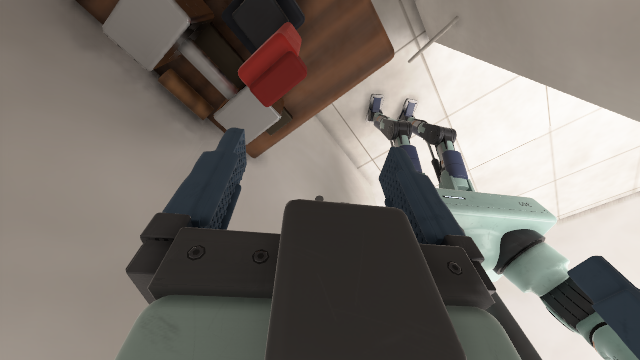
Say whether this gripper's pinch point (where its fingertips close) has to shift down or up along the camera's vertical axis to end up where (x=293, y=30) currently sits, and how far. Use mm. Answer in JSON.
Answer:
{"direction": "up", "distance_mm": 193}

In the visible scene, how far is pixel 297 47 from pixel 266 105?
3.13 inches

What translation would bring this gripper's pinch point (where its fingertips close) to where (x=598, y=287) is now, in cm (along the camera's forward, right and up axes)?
(2.9, 22.8, -10.4)

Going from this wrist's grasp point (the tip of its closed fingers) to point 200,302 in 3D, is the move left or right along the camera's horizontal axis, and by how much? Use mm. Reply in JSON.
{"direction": "left", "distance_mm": 27}

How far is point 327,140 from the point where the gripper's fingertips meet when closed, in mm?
1157

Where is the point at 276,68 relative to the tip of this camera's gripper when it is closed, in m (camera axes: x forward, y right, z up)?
(0.099, -0.047, 0.108)

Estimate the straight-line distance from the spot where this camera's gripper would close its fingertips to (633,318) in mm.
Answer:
254

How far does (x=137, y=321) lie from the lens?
0.051 m

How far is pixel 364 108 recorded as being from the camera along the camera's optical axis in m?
1.319

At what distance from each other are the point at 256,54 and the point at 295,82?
51 mm

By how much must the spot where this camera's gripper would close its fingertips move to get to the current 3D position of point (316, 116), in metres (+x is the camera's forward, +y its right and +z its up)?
(1.184, -0.019, 0.354)

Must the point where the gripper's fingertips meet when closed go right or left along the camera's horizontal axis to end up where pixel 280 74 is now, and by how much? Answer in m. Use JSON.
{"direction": "left", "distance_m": 0.043}

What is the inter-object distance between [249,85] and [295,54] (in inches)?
2.57

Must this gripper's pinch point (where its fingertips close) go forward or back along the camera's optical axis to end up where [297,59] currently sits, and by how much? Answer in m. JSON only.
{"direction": "forward", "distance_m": 0.098}

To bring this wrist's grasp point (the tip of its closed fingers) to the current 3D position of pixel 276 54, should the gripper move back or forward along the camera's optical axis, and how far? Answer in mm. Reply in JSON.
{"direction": "forward", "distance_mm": 96}

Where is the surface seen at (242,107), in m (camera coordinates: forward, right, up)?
(0.402, -0.136, 0.127)

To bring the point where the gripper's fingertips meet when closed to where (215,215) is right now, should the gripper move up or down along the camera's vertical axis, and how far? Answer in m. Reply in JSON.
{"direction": "down", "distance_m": 0.032}

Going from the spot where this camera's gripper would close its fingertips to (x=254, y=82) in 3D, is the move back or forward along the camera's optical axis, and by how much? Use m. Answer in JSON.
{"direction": "forward", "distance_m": 0.110}

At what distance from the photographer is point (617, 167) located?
164.7cm

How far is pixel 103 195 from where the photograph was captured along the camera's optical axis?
0.280m
